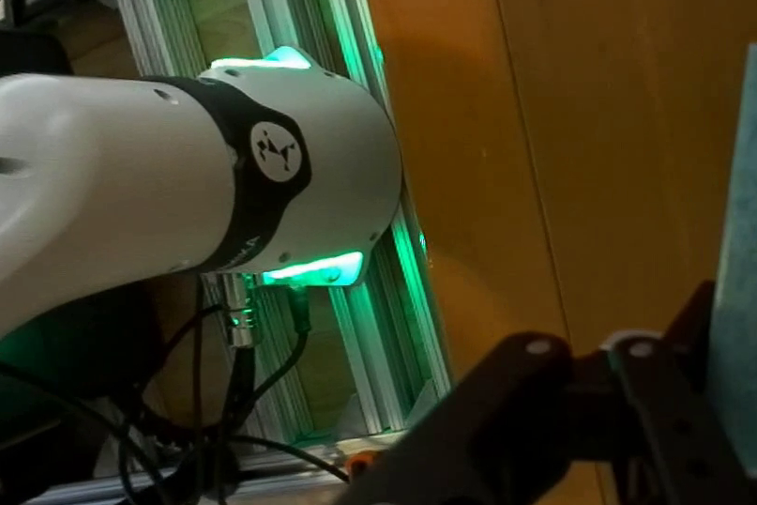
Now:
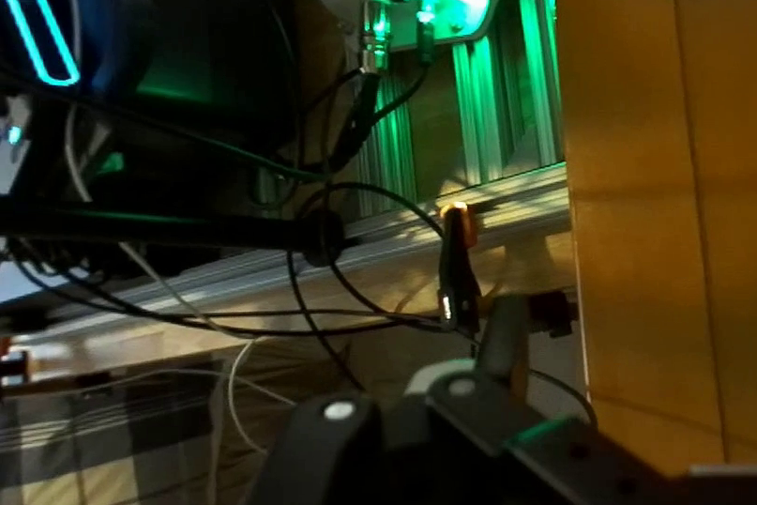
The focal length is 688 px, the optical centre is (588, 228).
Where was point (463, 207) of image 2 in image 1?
[367, 455]
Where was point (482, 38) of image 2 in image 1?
[360, 285]
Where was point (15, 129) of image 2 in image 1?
out of view
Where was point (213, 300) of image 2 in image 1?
out of view
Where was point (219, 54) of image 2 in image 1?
[51, 318]
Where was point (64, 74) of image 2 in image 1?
out of view
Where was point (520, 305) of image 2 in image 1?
on the gripper
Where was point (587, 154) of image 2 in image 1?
hidden
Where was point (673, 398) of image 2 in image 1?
out of view
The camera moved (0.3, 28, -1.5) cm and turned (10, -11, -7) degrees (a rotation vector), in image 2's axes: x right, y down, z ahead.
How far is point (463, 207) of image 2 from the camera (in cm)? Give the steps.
Same point in image 1: (367, 455)
Lens distortion: small
Corrected for the turn = (367, 455) rotated by (-10, 11, 7) degrees = (462, 561)
Shift in y = 561 - 207 = 354 px
Pixels from centre = 561 - 228 = 333 px
Depth = (focal length * move down - pixels from centre * move ahead) / shift = (688 * 28 - 333 * (-1.5)) / 354 = (19264 - (-499.5)) / 354 = 19763.5 / 354 = 55.8 cm
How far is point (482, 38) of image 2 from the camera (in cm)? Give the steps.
Same point in image 1: (360, 285)
Lens distortion: small
Corrected for the turn = (360, 285) rotated by (-10, 11, 7) degrees = (483, 383)
Shift in y = 383 - 38 = 345 px
Pixels from centre = 383 - 228 = 155 px
Depth = (focal length * move down - pixels from centre * move ahead) / shift = (688 * 28 - 155 * (-1.5)) / 345 = (19264 - (-232.5)) / 345 = 19496.5 / 345 = 56.5 cm
